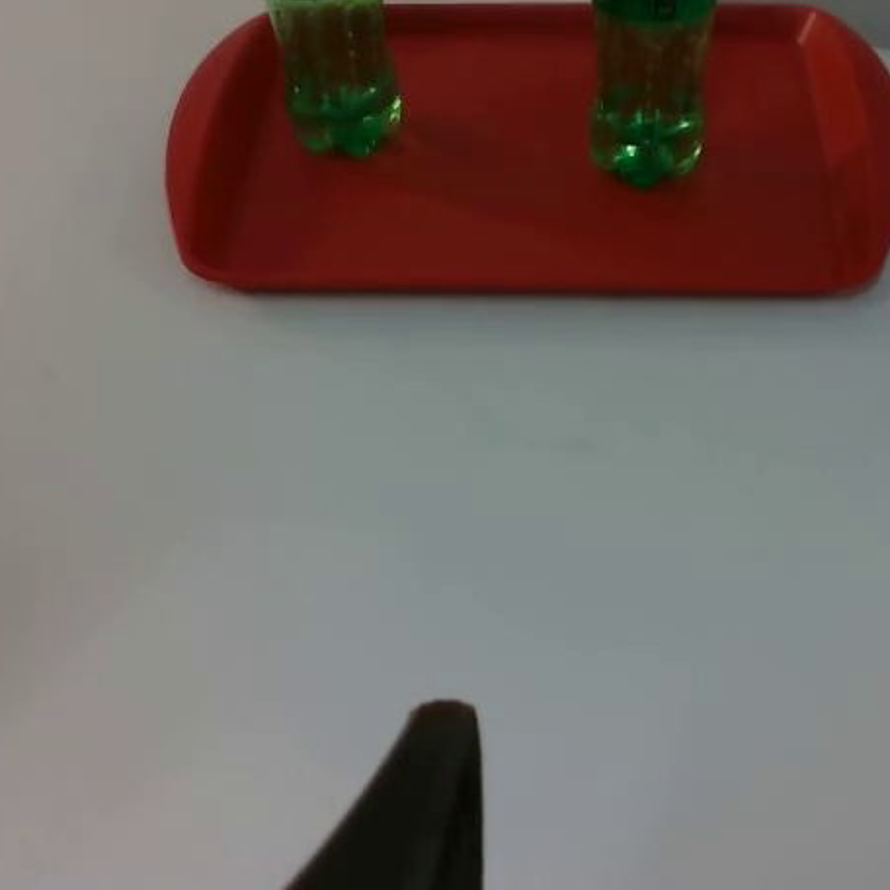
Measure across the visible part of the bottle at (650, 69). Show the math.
Real span ≈ 5.2 cm
Endpoints: (600, 69), (704, 70)
Span in pixels = √((704 - 600)² + (70 - 69)²) = 104 px
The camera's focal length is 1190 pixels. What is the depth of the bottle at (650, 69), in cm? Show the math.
Depth = focal length · real span / span in pixels = 1190 · 5.2 / 104 = 59.5 cm
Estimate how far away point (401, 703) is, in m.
0.444
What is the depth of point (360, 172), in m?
0.653
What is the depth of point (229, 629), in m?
0.466
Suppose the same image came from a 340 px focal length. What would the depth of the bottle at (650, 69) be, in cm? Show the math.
Depth = focal length · real span / span in pixels = 340 · 5.2 / 104 = 17.0 cm
